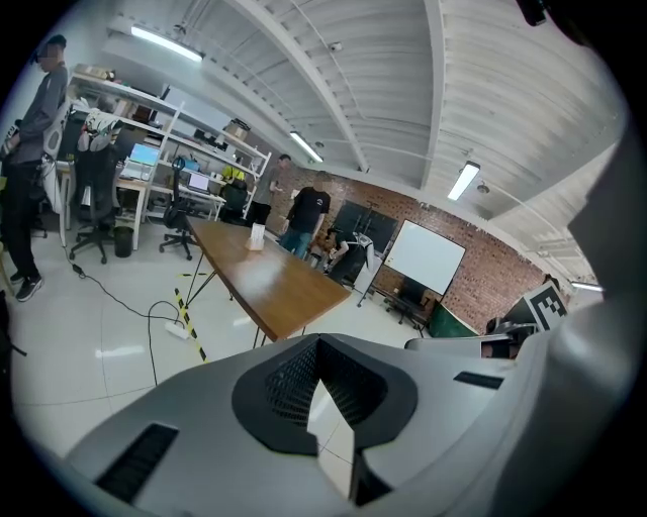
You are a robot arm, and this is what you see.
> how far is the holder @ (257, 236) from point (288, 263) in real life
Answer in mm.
Taking depth into account, point (288, 263) and the holder @ (257, 236) are 231 millimeters apart.
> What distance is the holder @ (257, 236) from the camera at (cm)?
From the lens, the holder @ (257, 236) is about 81.1 centimeters away.
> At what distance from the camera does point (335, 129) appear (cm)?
The depth of point (335, 129) is 259.8 centimeters.
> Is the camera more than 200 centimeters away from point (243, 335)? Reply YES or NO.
NO
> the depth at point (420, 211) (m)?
In camera coordinates, point (420, 211) has a depth of 3.043 meters.
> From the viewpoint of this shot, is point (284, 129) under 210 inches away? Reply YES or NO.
YES
